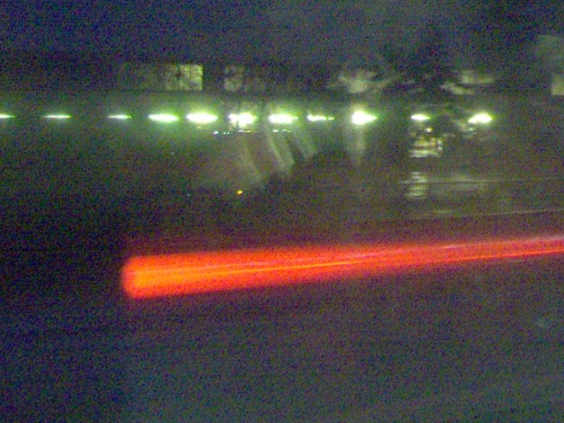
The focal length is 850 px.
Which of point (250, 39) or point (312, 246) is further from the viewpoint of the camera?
point (312, 246)

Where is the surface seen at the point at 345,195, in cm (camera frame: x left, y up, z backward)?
(-20, 5, -270)

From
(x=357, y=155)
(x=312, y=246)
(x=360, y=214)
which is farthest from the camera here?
(x=312, y=246)

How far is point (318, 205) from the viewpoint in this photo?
308 cm

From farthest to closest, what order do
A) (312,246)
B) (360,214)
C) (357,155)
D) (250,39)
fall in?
1. (312,246)
2. (360,214)
3. (357,155)
4. (250,39)

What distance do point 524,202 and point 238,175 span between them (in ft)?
2.54

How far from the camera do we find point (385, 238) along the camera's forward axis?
7.43 ft

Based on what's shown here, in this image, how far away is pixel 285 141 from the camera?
2.20 metres

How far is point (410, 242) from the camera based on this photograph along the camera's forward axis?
2.20 meters

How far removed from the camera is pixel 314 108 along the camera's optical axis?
221cm

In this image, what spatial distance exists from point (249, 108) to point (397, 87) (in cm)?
42

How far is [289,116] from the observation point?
2.16m

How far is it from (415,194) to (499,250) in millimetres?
288

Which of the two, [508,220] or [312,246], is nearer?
[508,220]

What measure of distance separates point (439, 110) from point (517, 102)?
24cm

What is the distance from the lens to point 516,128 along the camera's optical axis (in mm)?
2235

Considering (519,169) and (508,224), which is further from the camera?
(508,224)

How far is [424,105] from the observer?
2.24 meters

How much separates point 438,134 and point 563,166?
46cm

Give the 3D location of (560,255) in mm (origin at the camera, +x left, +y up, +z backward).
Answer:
(-780, -130, -2332)

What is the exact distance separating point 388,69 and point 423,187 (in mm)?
328

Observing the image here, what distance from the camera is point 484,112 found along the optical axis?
2379 mm

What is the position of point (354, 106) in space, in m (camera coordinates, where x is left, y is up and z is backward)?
(-0.18, 0.26, -2.21)
